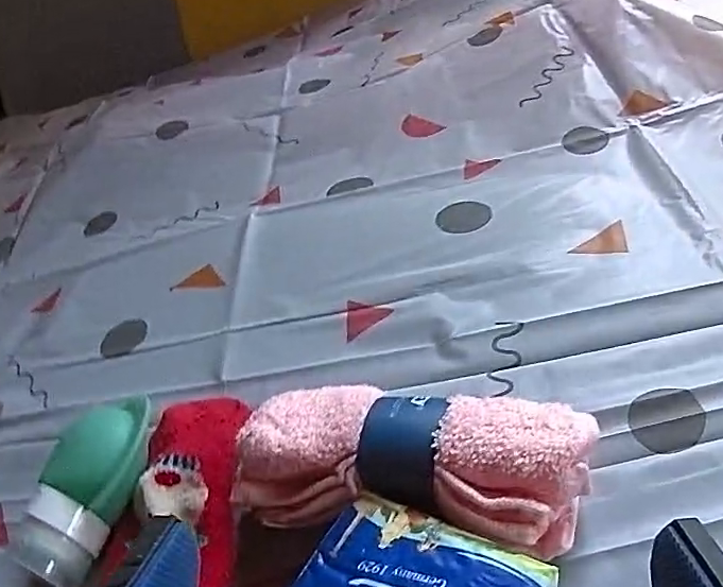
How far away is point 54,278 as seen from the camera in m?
0.43

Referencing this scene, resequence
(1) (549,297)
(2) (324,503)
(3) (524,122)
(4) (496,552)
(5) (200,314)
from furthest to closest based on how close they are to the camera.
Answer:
(3) (524,122)
(5) (200,314)
(1) (549,297)
(2) (324,503)
(4) (496,552)

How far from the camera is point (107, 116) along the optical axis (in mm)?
610

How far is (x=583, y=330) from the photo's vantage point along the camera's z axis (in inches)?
10.54

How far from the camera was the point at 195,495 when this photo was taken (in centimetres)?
22.8

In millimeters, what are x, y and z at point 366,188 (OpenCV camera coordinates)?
(3, -65, 403)

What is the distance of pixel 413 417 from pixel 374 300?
0.371 feet

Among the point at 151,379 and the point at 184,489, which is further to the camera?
the point at 151,379

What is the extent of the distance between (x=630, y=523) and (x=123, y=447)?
0.19 m

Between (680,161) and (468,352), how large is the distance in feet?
0.59

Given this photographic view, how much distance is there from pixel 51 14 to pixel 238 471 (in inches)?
36.28

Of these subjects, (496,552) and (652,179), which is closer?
(496,552)

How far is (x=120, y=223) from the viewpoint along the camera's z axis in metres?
0.48

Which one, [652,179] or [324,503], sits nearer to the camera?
[324,503]

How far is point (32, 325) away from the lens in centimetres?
39.1

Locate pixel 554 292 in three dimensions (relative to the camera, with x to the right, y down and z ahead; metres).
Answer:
(0.088, -0.001, 0.290)

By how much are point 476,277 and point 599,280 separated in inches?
2.33

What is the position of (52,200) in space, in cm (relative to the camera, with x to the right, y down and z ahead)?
(-27.3, -8.5, 52.7)

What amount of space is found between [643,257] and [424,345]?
11.5cm

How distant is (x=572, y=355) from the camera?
259 millimetres

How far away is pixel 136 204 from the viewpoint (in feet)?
1.62

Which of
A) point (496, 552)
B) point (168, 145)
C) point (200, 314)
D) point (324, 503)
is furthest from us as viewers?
point (168, 145)

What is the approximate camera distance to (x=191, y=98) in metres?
0.60
